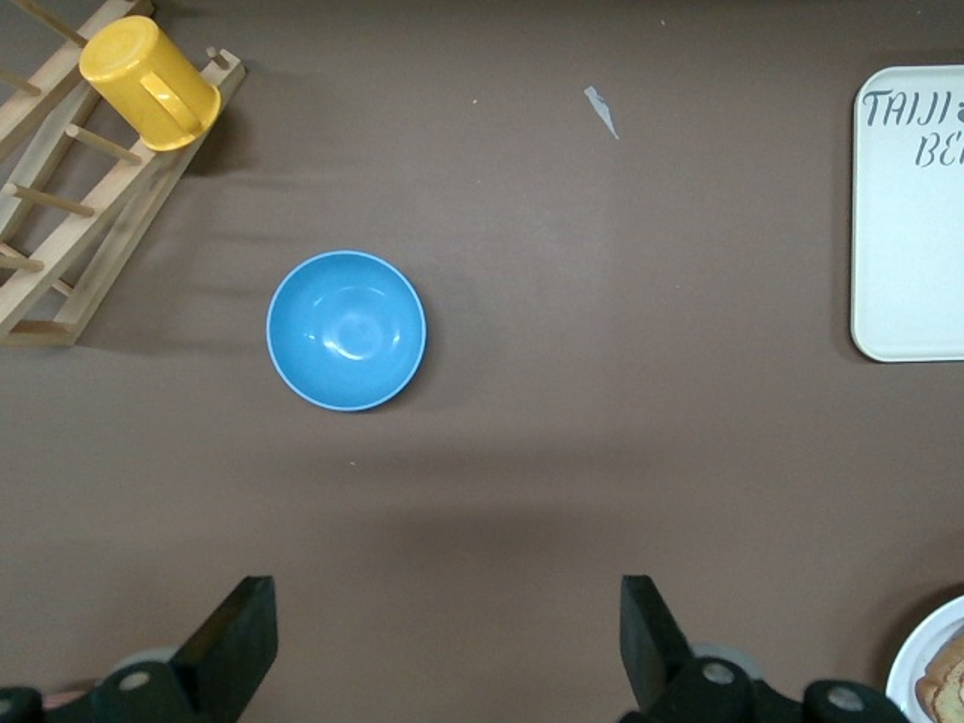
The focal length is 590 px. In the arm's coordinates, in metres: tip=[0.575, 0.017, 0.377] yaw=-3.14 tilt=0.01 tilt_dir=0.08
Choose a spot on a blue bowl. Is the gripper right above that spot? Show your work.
Blue bowl: pixel (345, 330)
Going straight down, the gripper lands at: (482, 398)
Error right in the picture ≈ -0.123 m
Error up in the picture ≈ 0.066 m
Picture right, in the arm's axes = (cos(yaw), sin(yaw)) = (cos(-3.14), sin(-3.14)) = (-1.000, -0.002)
Picture up, in the arm's axes = (-sin(yaw), cos(yaw)) = (0.002, -1.000)
Move = error right × picture right + error up × picture up = -0.123 × (-1.000, -0.002) + 0.066 × (0.002, -1.000) = (0.123, -0.066) m
Goal = tip + move = (0.575, 0.017) + (0.123, -0.066) = (0.698, -0.049) m
Length of the move = √(0.123² + (-0.066)²) = 0.140 m
Lined up (within 0.02 m)? 0.140 ≥ 0.02, so no
